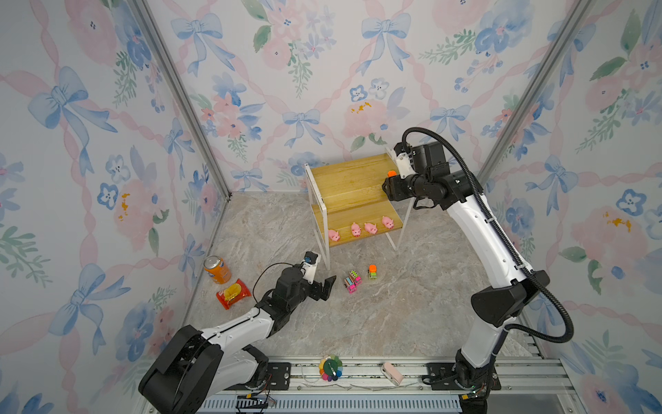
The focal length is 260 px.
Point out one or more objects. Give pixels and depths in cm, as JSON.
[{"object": "pink green toy car", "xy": [354, 276], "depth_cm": 92.7}, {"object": "red snack packet", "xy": [237, 291], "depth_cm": 90.2}, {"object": "colourful round disc", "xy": [330, 369], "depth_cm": 76.0}, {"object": "pink eraser block", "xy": [387, 369], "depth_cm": 74.1}, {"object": "aluminium base rail", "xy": [362, 387], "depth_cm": 74.1}, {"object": "orange soda can", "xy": [215, 266], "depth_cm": 86.2}]
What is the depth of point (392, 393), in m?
0.735
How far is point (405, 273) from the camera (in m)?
0.971
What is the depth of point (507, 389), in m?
0.739
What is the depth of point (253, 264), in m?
0.993
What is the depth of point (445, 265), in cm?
98.9
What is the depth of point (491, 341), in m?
0.571
